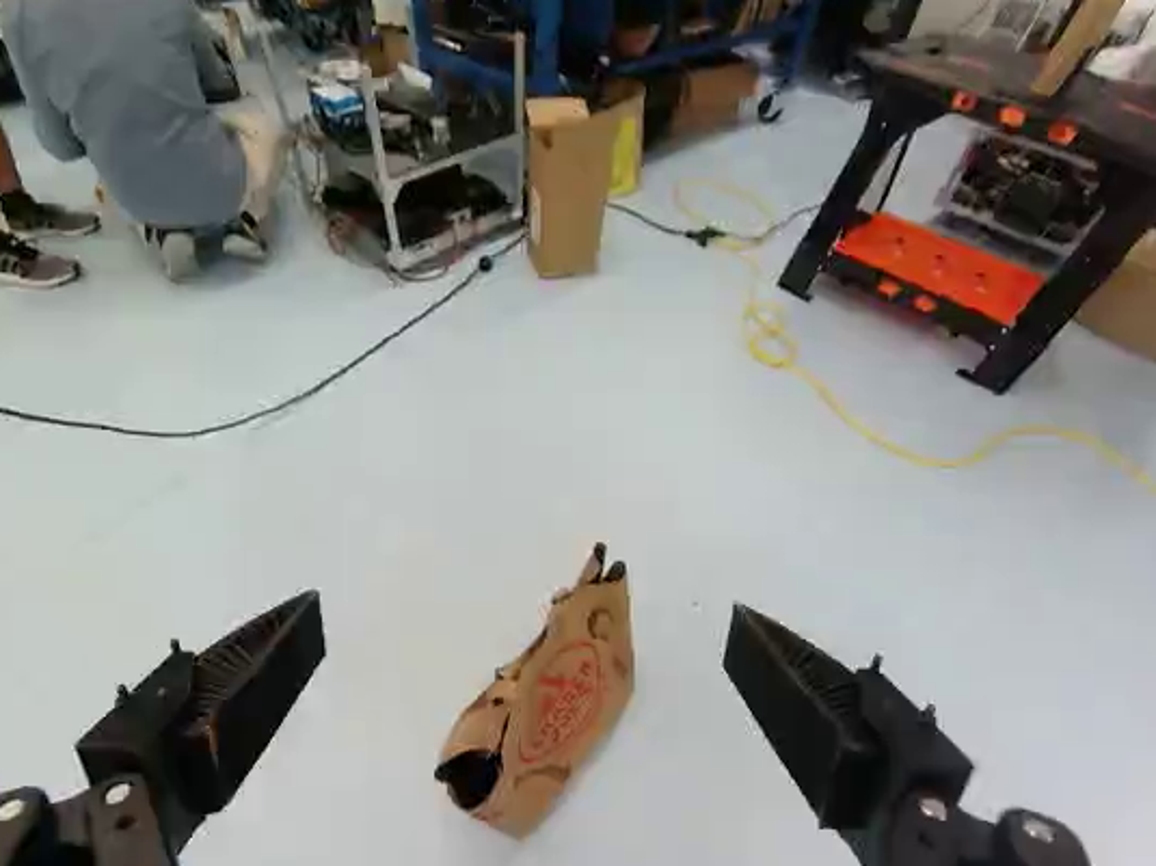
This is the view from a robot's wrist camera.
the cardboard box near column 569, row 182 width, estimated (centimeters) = 23
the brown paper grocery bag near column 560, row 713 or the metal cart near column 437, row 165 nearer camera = brown paper grocery bag
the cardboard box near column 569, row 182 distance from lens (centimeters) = 149
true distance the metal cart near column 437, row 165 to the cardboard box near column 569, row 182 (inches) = 15
